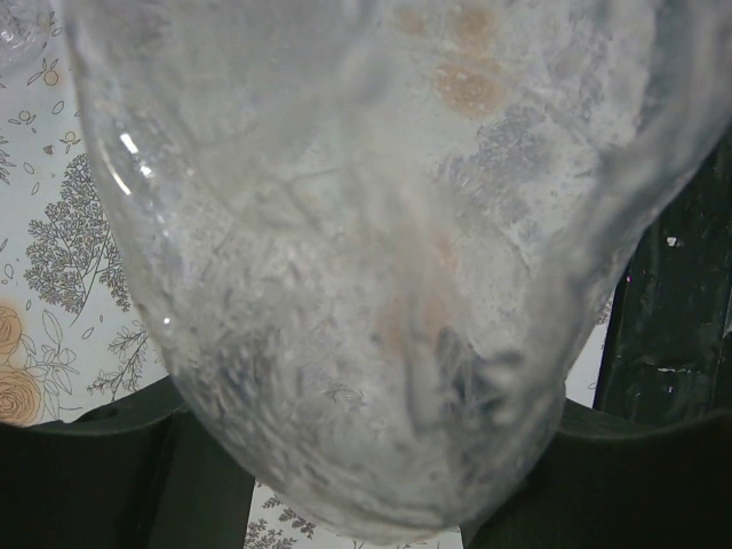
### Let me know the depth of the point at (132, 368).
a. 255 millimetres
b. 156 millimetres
a. 255 millimetres

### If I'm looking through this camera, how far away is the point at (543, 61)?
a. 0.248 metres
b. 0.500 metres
a. 0.248 metres

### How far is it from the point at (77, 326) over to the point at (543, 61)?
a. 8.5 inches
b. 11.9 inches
b. 11.9 inches

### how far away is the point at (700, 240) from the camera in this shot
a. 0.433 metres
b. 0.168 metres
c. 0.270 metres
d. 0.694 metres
c. 0.270 metres

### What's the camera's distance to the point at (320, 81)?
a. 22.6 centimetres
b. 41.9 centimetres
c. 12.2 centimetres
a. 22.6 centimetres

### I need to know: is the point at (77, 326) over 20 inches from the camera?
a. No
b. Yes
a. No

